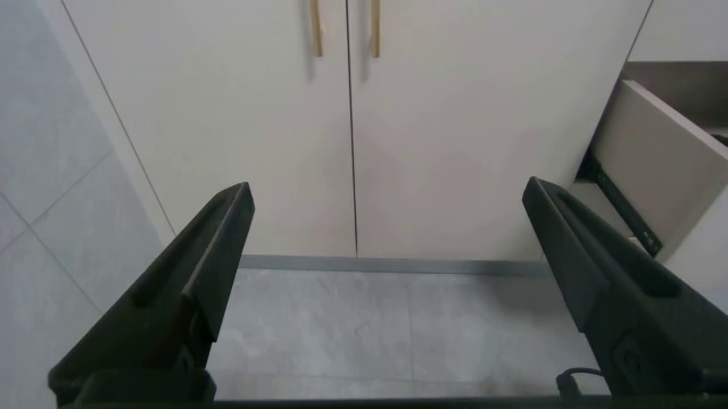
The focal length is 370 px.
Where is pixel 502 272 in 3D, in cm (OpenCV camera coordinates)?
(36.9, 16.7, 95.3)

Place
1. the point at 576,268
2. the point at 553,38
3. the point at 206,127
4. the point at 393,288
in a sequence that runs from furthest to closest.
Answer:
the point at 393,288, the point at 206,127, the point at 553,38, the point at 576,268

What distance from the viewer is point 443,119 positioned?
61.4cm

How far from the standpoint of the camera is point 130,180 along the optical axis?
716 mm

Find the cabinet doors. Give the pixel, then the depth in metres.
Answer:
(340, 114), 0.614 metres

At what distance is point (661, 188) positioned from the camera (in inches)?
19.99

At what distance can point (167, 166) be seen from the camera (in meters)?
0.697

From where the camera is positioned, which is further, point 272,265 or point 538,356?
point 272,265

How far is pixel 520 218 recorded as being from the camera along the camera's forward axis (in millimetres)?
759

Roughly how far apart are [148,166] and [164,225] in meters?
0.160

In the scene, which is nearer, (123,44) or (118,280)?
(123,44)

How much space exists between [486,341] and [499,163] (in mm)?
419

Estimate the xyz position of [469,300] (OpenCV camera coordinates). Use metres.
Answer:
(0.269, 0.229, 0.905)

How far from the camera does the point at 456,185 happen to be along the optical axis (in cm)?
71.0

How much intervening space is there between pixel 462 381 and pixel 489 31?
2.185 feet

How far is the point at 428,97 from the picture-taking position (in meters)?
0.587

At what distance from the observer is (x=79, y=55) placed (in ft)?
1.832

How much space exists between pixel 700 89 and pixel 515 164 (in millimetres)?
308
